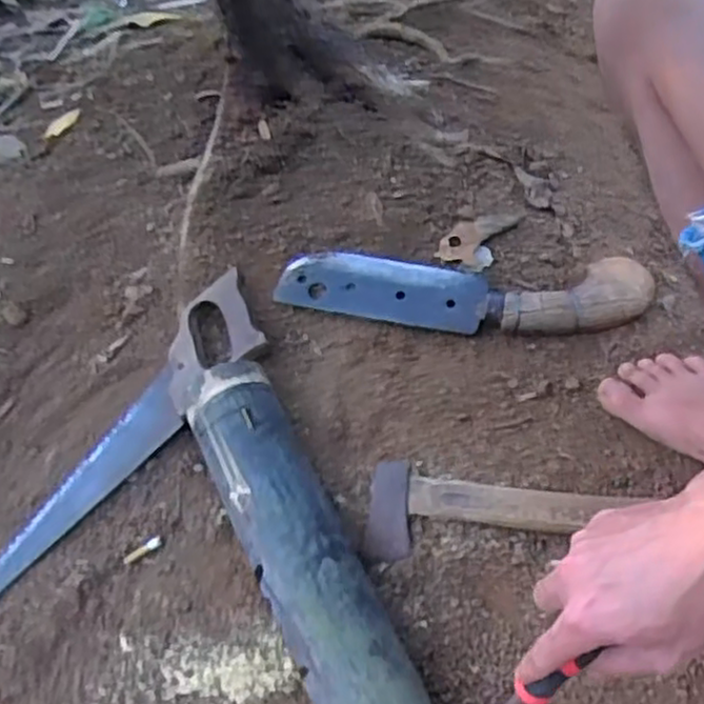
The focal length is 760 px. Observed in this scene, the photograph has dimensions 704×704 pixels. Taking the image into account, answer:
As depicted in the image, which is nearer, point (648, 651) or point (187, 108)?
point (648, 651)

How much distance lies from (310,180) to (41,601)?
48.6 cm

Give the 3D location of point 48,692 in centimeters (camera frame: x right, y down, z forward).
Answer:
(-25.7, 30.0, 72.4)

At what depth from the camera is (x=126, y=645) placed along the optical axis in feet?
2.37

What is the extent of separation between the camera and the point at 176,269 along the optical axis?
0.85 m

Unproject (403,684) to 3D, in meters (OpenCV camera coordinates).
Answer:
(0.043, 0.254, 0.579)

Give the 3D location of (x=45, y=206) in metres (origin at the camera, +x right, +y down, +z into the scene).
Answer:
(-0.341, -0.168, 0.958)

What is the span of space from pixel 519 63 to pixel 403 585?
65.8 cm

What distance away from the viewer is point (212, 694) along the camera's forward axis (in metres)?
0.68

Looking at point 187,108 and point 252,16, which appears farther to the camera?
point 187,108

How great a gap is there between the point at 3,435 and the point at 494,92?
664 mm

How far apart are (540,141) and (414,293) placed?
9.85 inches

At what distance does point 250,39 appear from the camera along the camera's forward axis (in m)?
0.81

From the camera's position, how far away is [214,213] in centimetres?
84.6

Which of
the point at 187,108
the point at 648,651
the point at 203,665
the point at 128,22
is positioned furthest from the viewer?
the point at 128,22

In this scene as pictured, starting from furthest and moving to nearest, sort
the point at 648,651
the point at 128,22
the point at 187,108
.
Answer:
1. the point at 128,22
2. the point at 187,108
3. the point at 648,651

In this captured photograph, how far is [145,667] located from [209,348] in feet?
0.99

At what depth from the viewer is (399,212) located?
0.82 metres

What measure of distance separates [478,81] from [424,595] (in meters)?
0.60

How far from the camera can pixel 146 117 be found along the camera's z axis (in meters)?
0.98

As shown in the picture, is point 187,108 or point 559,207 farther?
point 187,108

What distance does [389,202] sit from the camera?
821 mm

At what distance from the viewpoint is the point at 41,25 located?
123.3cm
